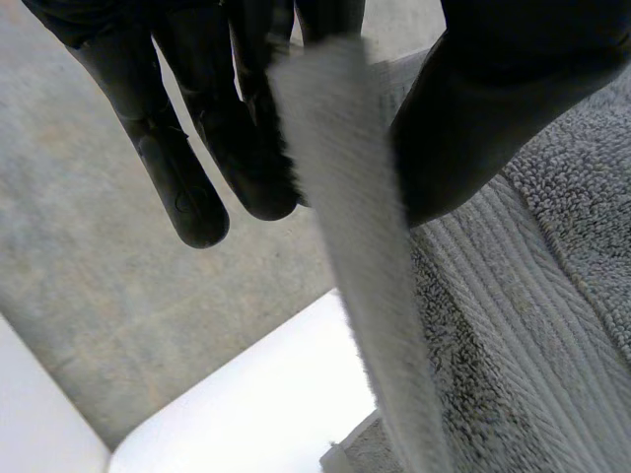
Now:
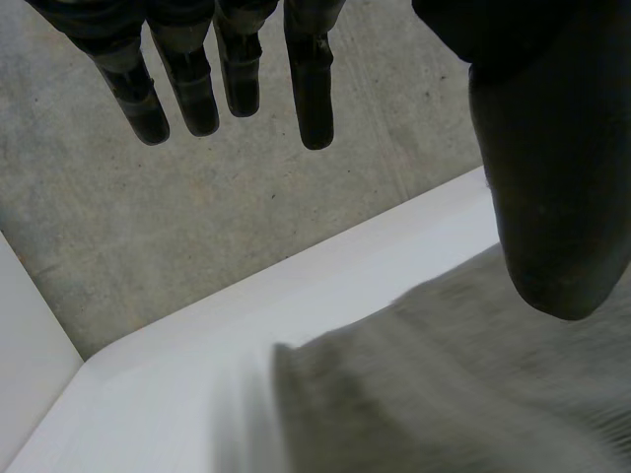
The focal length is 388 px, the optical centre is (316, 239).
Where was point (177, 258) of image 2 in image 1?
[194, 330]
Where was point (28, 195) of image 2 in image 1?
[38, 290]
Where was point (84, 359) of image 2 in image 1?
[110, 450]
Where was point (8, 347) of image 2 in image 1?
[44, 454]
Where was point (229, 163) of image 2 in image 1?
[233, 230]
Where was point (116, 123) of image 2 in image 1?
[121, 208]
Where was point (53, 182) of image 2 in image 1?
[63, 274]
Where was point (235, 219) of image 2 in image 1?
[244, 282]
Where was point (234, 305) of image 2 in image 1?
[262, 369]
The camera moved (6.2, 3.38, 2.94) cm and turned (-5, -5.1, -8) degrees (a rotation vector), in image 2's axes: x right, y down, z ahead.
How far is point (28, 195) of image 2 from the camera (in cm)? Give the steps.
Match in image 1: (38, 290)
Lens distortion: small
Without the rotation = (38, 290) rotated by (5, 5.1, 8) degrees = (86, 220)
Shift in x = 86 − 28 = 58 px
Pixels from centre = 86 − 316 = -230 px
Depth = (focal length × move right − pixels from centre × move ahead) ÷ shift = (388 × 6.2 − (-230) × 2.94) ÷ 58 = (2405.6 − (-676.2)) ÷ 58 = 3081.8 ÷ 58 = 53.1 cm
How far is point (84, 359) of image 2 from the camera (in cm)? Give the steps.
Match in image 1: (110, 450)
Lens distortion: small
Without the rotation = (110, 450) rotated by (5, 5.1, 8) degrees = (137, 375)
Shift in x = 137 − 84 = 53 px
Pixels from centre = 137 − 316 = -179 px
Depth = (focal length × move right − pixels from centre × move ahead) ÷ shift = (388 × 6.2 − (-179) × 2.94) ÷ 53 = (2405.6 − (-526.26)) ÷ 53 = 2931.86 ÷ 53 = 55.3 cm
